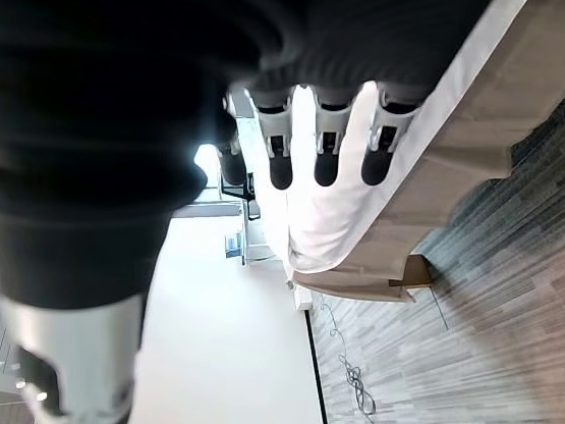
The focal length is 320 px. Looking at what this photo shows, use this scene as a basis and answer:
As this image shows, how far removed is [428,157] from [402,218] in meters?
0.23

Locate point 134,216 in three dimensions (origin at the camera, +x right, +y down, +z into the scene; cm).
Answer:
(-3.0, 0.1, 6.6)

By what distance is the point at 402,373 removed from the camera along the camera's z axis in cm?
146.5

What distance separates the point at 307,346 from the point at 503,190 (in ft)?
7.36

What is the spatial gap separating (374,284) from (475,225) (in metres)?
0.37

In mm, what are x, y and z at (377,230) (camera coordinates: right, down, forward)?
(235, 48, 801)

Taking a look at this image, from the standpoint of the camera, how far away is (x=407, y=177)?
0.60 meters

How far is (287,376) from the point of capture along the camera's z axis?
2597 millimetres

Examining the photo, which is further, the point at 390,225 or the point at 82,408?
the point at 390,225

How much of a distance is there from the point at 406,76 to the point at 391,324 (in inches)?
64.59

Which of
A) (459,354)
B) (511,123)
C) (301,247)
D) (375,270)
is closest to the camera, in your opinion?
(511,123)

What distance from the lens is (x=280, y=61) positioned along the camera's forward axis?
0.07 m

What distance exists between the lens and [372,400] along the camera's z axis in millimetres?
1779

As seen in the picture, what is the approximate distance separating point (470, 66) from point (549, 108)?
0.597 ft

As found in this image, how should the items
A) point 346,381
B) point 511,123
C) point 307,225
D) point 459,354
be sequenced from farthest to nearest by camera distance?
point 346,381, point 459,354, point 307,225, point 511,123

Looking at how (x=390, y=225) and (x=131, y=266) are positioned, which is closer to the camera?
(x=131, y=266)

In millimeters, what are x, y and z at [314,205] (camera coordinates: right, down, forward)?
(68, -13, 692)

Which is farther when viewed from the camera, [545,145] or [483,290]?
[483,290]

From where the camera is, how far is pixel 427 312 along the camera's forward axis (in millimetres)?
1258

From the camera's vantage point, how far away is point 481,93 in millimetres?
443

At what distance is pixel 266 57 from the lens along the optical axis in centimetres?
7.1

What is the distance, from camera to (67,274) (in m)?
0.07

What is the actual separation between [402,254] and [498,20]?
67.9 centimetres
